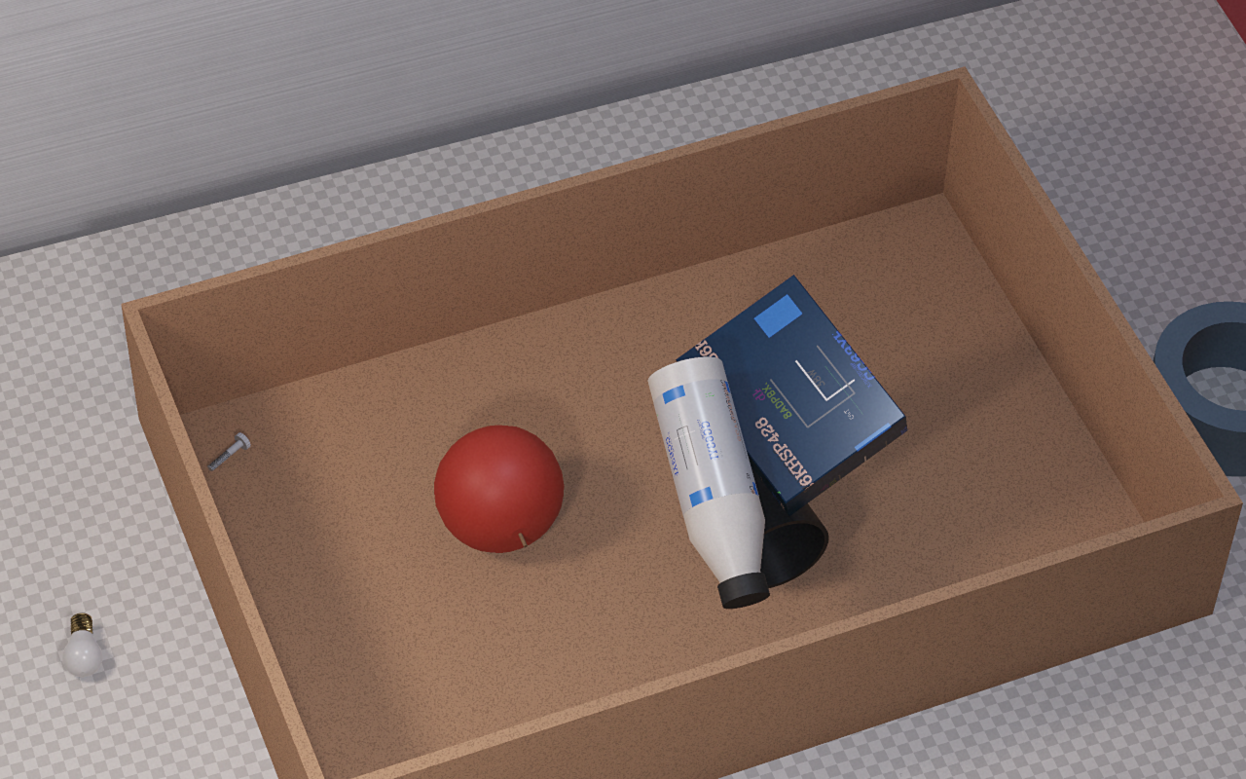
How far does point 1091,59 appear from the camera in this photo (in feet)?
8.033

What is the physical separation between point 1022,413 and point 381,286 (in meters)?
0.440

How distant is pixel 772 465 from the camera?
81.52 inches

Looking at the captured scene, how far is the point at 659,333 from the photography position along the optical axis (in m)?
2.273

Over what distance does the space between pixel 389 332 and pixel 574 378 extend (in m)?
0.129

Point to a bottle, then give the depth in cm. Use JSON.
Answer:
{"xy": [713, 475], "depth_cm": 202.5}

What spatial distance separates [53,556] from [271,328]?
206 mm

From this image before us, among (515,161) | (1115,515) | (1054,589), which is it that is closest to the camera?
(1054,589)

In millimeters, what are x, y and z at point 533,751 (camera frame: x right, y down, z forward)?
(-52, 212, 1946)

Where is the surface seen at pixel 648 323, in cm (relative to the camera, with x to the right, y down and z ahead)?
(1.8, -4.5, 227.8)

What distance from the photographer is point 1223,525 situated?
2056mm

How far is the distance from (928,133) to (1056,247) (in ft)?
0.521

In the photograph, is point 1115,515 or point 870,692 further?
point 1115,515

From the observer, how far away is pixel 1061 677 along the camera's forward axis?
2.106m

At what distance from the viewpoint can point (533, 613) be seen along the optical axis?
83.66 inches

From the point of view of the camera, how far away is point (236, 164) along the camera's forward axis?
234.3cm

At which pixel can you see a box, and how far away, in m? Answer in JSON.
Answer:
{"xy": [800, 394], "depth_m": 2.082}

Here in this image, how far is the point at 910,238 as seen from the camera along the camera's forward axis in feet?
7.649
